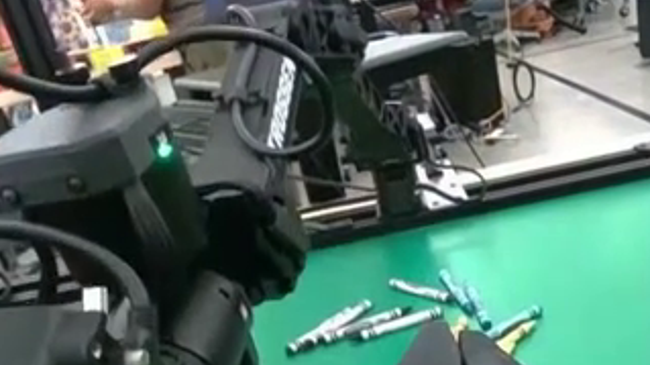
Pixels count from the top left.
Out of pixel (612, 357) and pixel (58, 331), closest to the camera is pixel (58, 331).
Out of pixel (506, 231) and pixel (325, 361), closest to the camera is pixel (325, 361).
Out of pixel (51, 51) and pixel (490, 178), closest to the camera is pixel (51, 51).
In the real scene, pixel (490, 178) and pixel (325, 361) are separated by 45.9 centimeters, point to point.
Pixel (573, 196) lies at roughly 86.7 centimeters from the camera.
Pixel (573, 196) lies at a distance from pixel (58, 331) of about 77.7 centimeters.
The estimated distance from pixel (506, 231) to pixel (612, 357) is 31.0 centimeters.
